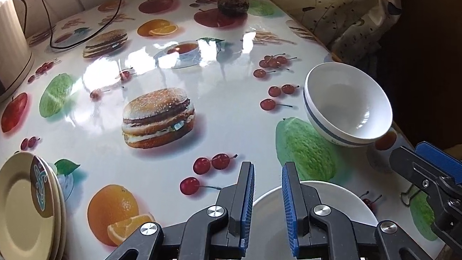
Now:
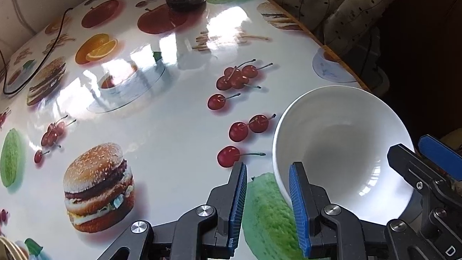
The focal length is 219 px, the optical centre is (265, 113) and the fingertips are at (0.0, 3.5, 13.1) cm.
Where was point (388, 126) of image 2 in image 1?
[375, 94]
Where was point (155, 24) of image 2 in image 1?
[209, 21]
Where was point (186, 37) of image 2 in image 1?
[234, 33]
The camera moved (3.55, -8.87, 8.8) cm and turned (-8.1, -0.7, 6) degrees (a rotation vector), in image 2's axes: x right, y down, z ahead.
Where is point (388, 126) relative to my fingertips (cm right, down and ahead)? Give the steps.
Match in image 1: (375, 94)
Lens distortion: too large to triangulate
Depth by eye ≈ 14.8 cm
Right of the camera ≈ 9.4 cm
Down from the camera ≈ 1.0 cm
From the fingertips = (right, down, depth) − fingertips = (9.4, 1.0, 14.8) − (0.0, 3.5, 13.1) = (9.4, -2.5, 1.7) cm
Would closing now pinch that exact spot? no
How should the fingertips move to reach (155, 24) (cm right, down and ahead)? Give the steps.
Match in image 1: (209, 21)
Lens distortion: too large to triangulate
Depth by eye ≈ 26.7 cm
Right of the camera ≈ -15.9 cm
Down from the camera ≈ -12.8 cm
From the fingertips = (right, down, depth) − fingertips = (-15.9, -12.8, 26.7) − (0.0, 3.5, 13.1) = (-15.9, -16.3, 13.6) cm
Would closing now pinch that exact spot? no
